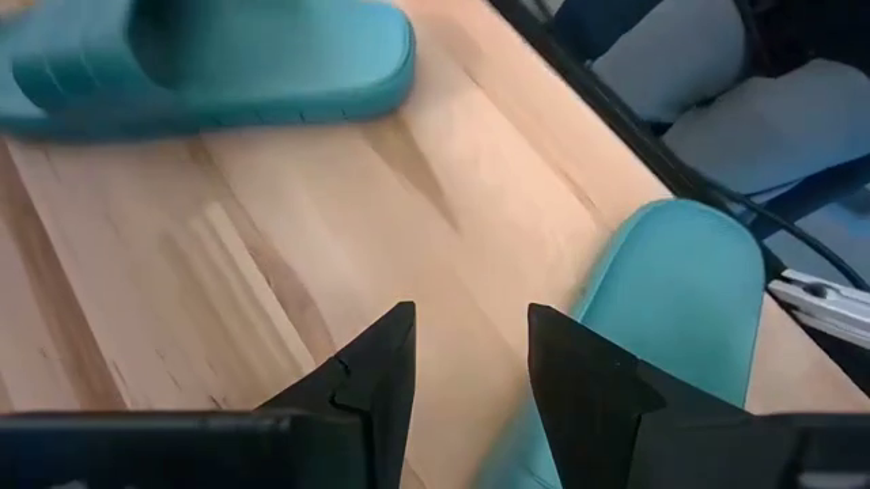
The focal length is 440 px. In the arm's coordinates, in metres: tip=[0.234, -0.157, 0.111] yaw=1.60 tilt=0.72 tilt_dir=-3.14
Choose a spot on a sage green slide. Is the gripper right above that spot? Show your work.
Sage green slide: at (669, 303)
Where the gripper would land: (452, 375)
Gap right in the image: about 0.107 m
Gap up in the image: about 0.032 m
Image right, in the arm's axes = (cos(yaw), sin(yaw)) = (cos(1.60), sin(1.60)) = (-0.029, 1.000)
Image up, in the arm's axes = (-sin(yaw), cos(yaw)) = (-1.000, -0.029)
Move = gap right * image right + gap up * image up = 0.107 * (-0.029, 1.000) + 0.032 * (-1.000, -0.029) = (-0.035, 0.106) m
New position = tip + move = (0.234, -0.157) + (-0.035, 0.106) = (0.199, -0.051) m
Length of the move = sqrt((-0.035)^2 + 0.106^2) = 0.112 m
Lined up (within 0.02 m)? 0.112 >= 0.02, so no
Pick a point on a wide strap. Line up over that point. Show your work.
Wide strap: at (79, 74)
Where the gripper would land: (452, 375)
Gap right in the image: about -0.192 m
Gap up in the image: about 0.141 m
Image right, in the arm's axes = (cos(yaw), sin(yaw)) = (cos(1.60), sin(1.60)) = (-0.029, 1.000)
Image up, in the arm's axes = (-sin(yaw), cos(yaw)) = (-1.000, -0.029)
Move = gap right * image right + gap up * image up = -0.192 * (-0.029, 1.000) + 0.141 * (-1.000, -0.029) = (-0.135, -0.196) m
New position = tip + move = (0.234, -0.157) + (-0.135, -0.196) = (0.099, -0.353) m
Length of the move = sqrt((-0.135)^2 + (-0.196)^2) = 0.238 m
Lined up to begin with (within 0.02 m)? 0.238 >= 0.02, so no
